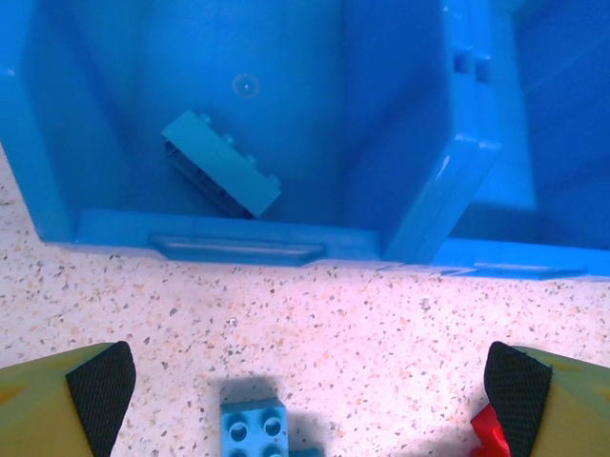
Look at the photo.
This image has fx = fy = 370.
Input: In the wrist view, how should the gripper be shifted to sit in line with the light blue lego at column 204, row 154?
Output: 5.3 cm left and 2.2 cm up
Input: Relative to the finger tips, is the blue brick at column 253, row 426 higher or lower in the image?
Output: lower
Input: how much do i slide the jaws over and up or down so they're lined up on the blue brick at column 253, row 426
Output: 2.7 cm left and 9.1 cm down
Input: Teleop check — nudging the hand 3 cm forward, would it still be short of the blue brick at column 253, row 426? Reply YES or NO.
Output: YES
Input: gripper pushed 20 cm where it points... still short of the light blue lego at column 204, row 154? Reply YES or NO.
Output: NO
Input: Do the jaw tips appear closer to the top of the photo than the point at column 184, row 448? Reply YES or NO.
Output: YES
